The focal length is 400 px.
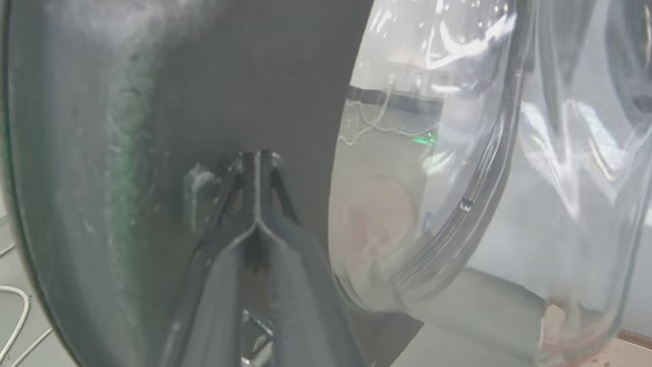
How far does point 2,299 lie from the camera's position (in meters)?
0.66

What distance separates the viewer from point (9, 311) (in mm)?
643

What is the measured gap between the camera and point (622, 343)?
507 millimetres

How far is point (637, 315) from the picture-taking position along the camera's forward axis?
0.59m
